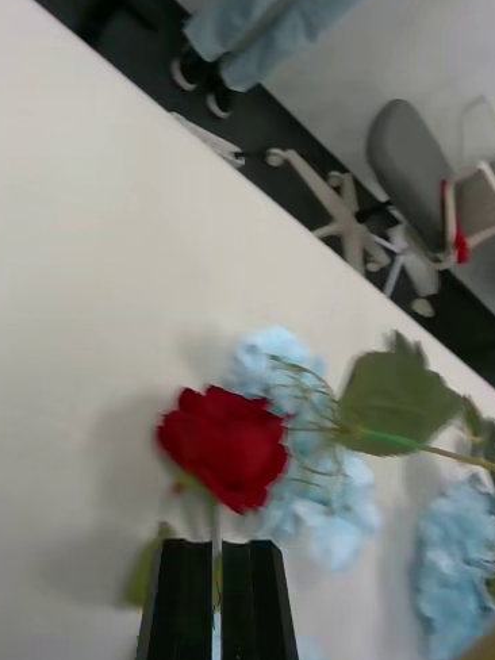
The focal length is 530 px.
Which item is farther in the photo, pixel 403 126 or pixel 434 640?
pixel 403 126

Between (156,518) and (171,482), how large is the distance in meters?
0.025

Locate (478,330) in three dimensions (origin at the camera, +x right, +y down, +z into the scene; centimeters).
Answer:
(128.7, -0.2, 303.4)

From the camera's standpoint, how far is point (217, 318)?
42.8 cm

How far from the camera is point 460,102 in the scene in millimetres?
2036

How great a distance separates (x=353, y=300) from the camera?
597 mm

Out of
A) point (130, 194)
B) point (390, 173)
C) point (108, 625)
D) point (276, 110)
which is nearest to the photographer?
point (108, 625)

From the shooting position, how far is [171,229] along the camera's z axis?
0.417 meters

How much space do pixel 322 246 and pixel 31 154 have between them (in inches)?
13.10

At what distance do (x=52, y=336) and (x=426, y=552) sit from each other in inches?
15.38

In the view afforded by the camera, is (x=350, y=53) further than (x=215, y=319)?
Yes

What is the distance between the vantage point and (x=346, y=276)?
0.601m

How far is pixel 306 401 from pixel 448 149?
2.149 meters

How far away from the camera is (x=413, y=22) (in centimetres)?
179.1

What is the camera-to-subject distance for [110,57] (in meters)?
1.469

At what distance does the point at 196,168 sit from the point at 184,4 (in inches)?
64.96

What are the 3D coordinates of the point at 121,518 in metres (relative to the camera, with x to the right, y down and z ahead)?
(-0.075, 0.111, 0.318)

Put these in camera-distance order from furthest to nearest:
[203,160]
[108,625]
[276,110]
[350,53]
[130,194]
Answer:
[276,110]
[350,53]
[203,160]
[130,194]
[108,625]

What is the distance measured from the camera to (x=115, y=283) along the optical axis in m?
0.363

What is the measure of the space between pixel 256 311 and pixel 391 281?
1.977 metres

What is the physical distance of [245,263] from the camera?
476 millimetres

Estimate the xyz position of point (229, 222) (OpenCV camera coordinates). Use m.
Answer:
(-0.017, -0.098, 0.474)

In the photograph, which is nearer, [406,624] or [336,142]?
[406,624]
